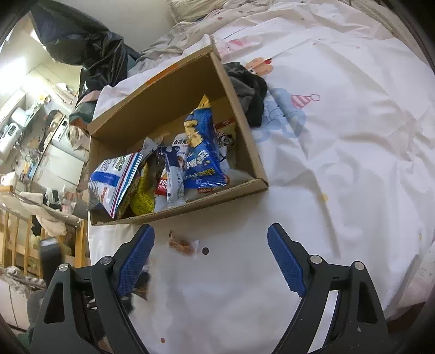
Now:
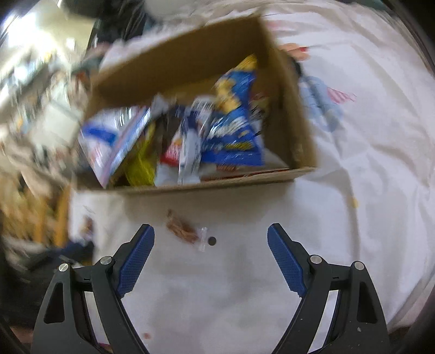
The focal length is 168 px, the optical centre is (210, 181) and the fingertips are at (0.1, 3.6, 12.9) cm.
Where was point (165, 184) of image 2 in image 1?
[161, 210]
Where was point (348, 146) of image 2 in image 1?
[313, 146]
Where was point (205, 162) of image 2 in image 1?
[188, 188]
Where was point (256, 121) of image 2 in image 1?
[223, 147]
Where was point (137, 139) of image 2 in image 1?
[134, 177]
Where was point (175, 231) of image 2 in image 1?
[175, 246]
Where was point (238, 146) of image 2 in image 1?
[206, 173]
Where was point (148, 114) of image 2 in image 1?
[141, 155]
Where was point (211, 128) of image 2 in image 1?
[187, 161]
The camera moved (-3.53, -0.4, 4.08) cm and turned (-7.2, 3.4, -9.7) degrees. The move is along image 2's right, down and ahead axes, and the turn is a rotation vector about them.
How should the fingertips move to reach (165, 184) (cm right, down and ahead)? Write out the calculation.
Match in image 1: (161, 210)
Lens distortion: small
Without the rotation = (161, 210) rotated by (7.2, -3.4, 9.7) degrees = (148, 180)
Shift in x = 148 - 165 = -17 px
Pixels from centre = 148 - 210 = -62 px
Depth = (focal length * move right - pixels from centre * move ahead) / shift = (168 * (-3.53) - (-62) * 4.08) / (-17) = (-593.04 - (-252.96)) / (-17) = -340.08 / (-17) = 20.0 cm
Right of the camera: about -5.6 cm
Down from the camera: about 0.4 cm
From the fingertips = (right, down, depth) - fingertips = (-5.6, 0.4, 20.0) - (0.1, 3.6, 12.9) = (-5.7, -3.2, 7.1) cm
Between the fingers? no
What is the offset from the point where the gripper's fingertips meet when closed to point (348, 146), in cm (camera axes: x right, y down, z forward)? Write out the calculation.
Match in image 1: (313, 146)
Lens distortion: too large to triangulate
Depth by eye: about 15.3 cm
Right of the camera: about 17.1 cm
Down from the camera: about -4.4 cm
From the fingertips = (right, down, depth) - fingertips = (17.1, -4.4, 15.3) - (0.1, 3.6, 12.9) = (17.0, -8.0, 2.4) cm
Between the fingers? no
